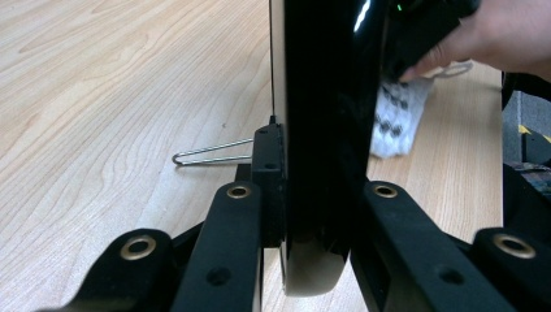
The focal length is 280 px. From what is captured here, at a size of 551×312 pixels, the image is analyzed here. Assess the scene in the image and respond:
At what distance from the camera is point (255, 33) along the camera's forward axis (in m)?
0.30

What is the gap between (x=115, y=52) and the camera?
252 millimetres

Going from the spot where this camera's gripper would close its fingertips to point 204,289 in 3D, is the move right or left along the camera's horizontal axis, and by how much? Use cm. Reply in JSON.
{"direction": "left", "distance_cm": 2.2}

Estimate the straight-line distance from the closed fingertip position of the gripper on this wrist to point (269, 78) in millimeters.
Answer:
173

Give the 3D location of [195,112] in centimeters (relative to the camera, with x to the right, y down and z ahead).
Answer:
(-6.6, -3.6, 23.2)

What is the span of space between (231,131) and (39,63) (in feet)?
0.56

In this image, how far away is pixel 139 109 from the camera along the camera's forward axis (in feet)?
0.74

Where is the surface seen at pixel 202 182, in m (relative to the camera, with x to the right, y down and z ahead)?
(-0.052, 0.019, 0.200)

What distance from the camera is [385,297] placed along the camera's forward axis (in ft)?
0.22

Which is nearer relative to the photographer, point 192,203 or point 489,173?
point 192,203

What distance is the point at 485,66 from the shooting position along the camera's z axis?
1.117 ft

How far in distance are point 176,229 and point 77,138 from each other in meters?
0.10

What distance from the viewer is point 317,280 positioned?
0.280 feet

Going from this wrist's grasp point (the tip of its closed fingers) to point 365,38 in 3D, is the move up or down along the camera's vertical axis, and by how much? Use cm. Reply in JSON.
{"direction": "up", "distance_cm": 2.3}

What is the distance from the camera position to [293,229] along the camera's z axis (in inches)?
2.90

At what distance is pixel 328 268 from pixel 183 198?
0.442ft

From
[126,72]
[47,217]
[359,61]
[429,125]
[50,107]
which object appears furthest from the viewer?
[429,125]

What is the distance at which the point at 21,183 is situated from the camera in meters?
0.18

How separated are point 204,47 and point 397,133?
195 mm

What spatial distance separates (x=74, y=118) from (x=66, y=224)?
8.3 cm

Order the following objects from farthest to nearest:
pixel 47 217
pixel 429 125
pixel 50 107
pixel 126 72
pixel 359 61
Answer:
pixel 429 125 > pixel 126 72 > pixel 50 107 > pixel 47 217 > pixel 359 61

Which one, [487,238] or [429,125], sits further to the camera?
[429,125]

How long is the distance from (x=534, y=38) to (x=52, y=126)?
0.34m

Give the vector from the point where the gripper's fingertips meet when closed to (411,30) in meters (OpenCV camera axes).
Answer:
(0.072, -0.077, 0.057)

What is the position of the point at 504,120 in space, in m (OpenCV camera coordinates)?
(1.079, -0.169, 1.314)

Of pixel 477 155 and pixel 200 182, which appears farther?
pixel 477 155

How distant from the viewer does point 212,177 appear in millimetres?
204
